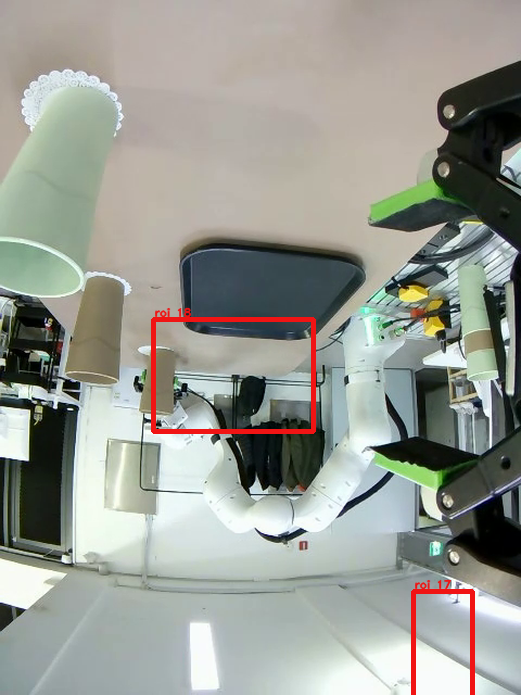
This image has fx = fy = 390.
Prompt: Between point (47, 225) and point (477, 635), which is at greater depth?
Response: Point (477, 635), it's more distant.

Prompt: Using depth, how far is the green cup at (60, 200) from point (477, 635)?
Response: My estimate is 3.49 m.

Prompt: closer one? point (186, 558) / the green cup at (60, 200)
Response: Going with the green cup at (60, 200).

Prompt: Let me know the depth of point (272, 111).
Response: It's 0.29 m away.

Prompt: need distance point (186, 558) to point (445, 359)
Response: Just about 3.77 m.

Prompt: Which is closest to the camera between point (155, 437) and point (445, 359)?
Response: Point (445, 359), it seems.

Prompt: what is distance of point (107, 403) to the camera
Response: 4.16 m, roughly.

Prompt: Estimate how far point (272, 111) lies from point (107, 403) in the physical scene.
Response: approx 4.40 m

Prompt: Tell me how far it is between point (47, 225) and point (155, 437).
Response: I'd say 4.28 m.

